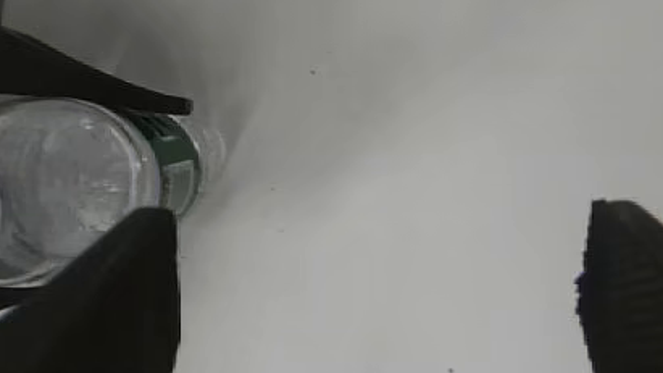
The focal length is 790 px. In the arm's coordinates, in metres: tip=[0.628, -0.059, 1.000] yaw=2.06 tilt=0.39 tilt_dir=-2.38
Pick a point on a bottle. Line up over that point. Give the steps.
Bottle: pixel (81, 171)
Where the gripper would land: (431, 132)
Gap right in the image ≈ -0.103 m
Gap up in the image ≈ -0.003 m
Image right, in the arm's axes = (cos(yaw), sin(yaw)) = (cos(2.06), sin(2.06)) = (-0.470, 0.883)
Image up, in the arm's axes = (-sin(yaw), cos(yaw)) = (-0.883, -0.470)
Move = gap right · image right + gap up · image up = -0.103 · (-0.470, 0.883) + (-0.003) · (-0.883, -0.470) = (0.051, -0.090) m
Goal = tip + move = (0.628, -0.059) + (0.051, -0.090) = (0.679, -0.149) m
Distance to move = √(0.051² + (-0.090)²) = 0.103 m
Lined up before the move (within 0.02 m)? 0.103 ≥ 0.02, so no
